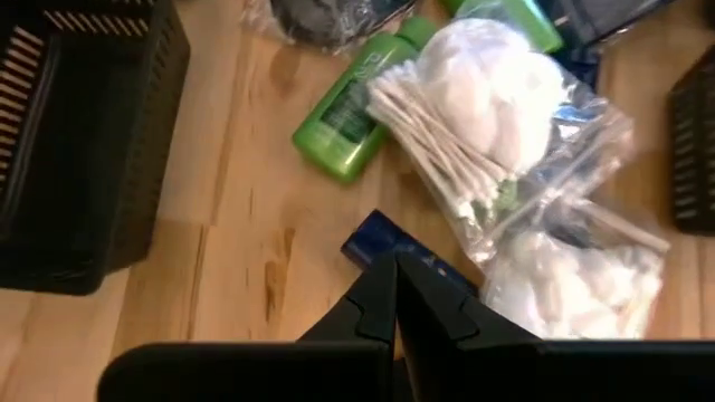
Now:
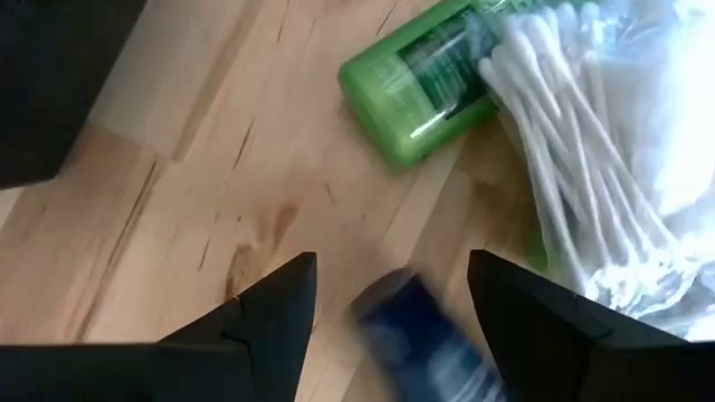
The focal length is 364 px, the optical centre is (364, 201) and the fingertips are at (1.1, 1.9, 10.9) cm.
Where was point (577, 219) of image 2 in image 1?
[445, 174]
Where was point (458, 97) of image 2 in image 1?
[364, 131]
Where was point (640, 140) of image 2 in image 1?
[458, 120]
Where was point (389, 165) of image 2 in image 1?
[340, 184]
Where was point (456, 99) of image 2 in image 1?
[363, 133]
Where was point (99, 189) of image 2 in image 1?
[173, 256]
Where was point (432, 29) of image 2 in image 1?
[335, 99]
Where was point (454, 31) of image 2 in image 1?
[347, 96]
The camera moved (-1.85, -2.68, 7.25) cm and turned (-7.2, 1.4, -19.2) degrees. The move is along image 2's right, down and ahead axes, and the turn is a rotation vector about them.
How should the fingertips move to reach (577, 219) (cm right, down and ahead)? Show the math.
Same point in image 1: (445, 174)
Lens distortion: small
With the camera's turn undone = (445, 174) rotated by (7.2, -1.4, 19.2) degrees = (449, 156)
Parallax in x = 449 - 577 = -128 px
Pixels from centre = 449 - 364 = 85 px
Depth = (focal length * move right - pixels from centre * move ahead) / parallax = (364 * (-1.85) - 85 * 7.25) / (-128) = (-673.4 - 616.25) / (-128) = -1289.65 / (-128) = 10.1 cm
Right of the camera = (x - centre x) * depth / focal length = (577 - 364) * 10.1 / 364 = 5.9 cm
Down from the camera = (y - centre y) * depth / focal length = (219 - 201) * 10.1 / 364 = 0.5 cm
Offset = (right, down, depth) - fingertips = (5.9, 0.5, 10.1) - (1.1, 1.9, 10.9) = (4.8, -1.4, -0.8) cm
Between the fingers? maybe
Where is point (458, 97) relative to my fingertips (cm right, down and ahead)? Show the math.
Same point in image 1: (364, 131)
Lens distortion: small
With the camera's turn undone = (364, 131) rotated by (7.2, -1.4, 19.2) degrees = (387, 86)
Parallax in x = 387 - 458 = -71 px
Pixels from centre = 387 - 364 = 23 px
Depth = (focal length * move right - pixels from centre * move ahead) / parallax = (364 * (-1.85) - 23 * 7.25) / (-71) = (-673.4 - 166.75) / (-71) = -840.15 / (-71) = 11.8 cm
Right of the camera = (x - centre x) * depth / focal length = (458 - 364) * 11.8 / 364 = 3.0 cm
Down from the camera = (y - centre y) * depth / focal length = (97 - 201) * 11.8 / 364 = -3.4 cm
Offset = (right, down, depth) - fingertips = (3.0, -3.4, 11.8) - (1.1, 1.9, 10.9) = (1.9, -5.3, 0.9) cm
Between the fingers? no
